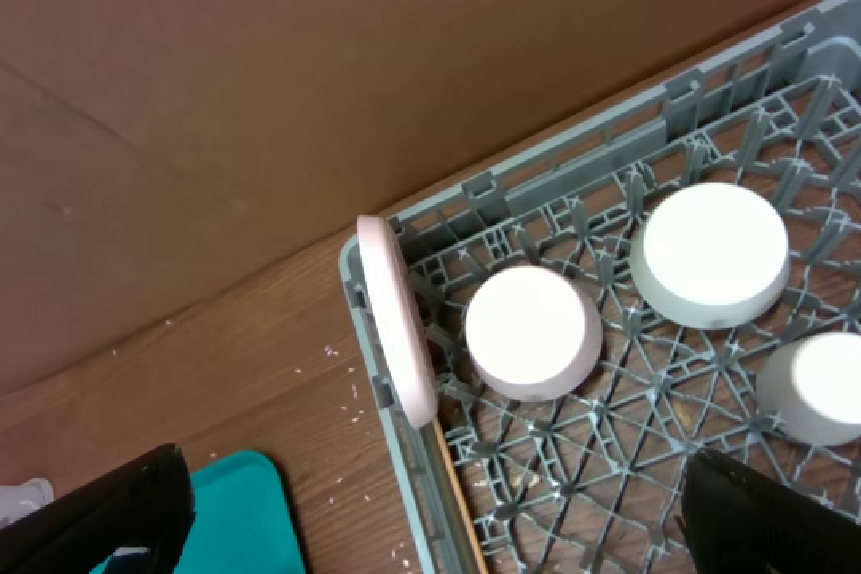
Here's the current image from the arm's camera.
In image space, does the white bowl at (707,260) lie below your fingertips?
no

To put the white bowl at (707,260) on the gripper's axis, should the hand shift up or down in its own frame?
down

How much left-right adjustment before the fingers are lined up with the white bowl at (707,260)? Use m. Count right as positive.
+0.199

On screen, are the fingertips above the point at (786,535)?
yes

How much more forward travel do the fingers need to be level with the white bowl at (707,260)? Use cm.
28.3

